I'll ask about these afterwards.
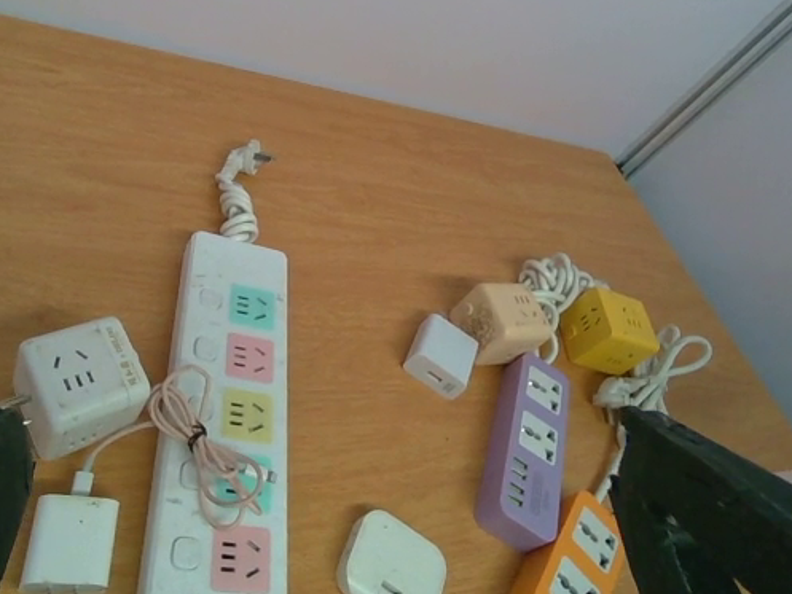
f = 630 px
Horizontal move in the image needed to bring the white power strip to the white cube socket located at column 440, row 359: right.
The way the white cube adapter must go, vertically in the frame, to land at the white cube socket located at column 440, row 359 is up.
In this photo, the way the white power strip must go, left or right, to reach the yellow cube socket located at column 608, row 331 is right.
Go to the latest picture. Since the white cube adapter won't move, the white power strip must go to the right in the image to meet it.
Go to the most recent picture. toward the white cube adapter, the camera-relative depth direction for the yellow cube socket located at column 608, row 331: closer
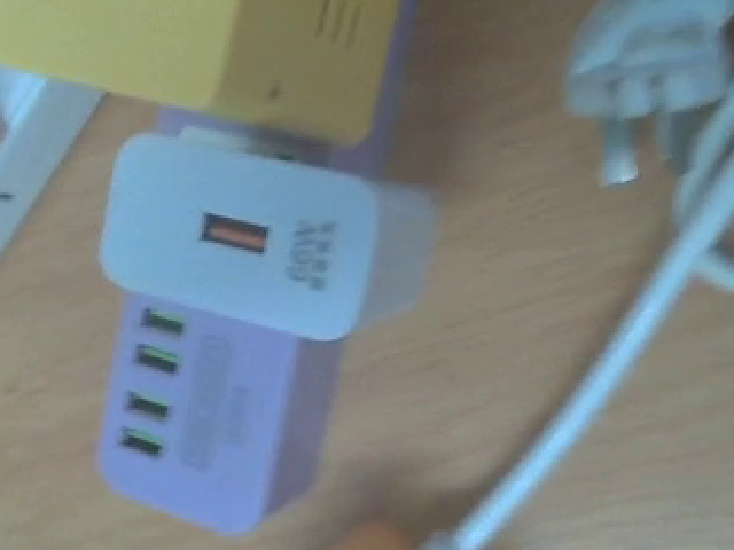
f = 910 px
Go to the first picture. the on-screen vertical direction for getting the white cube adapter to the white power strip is up
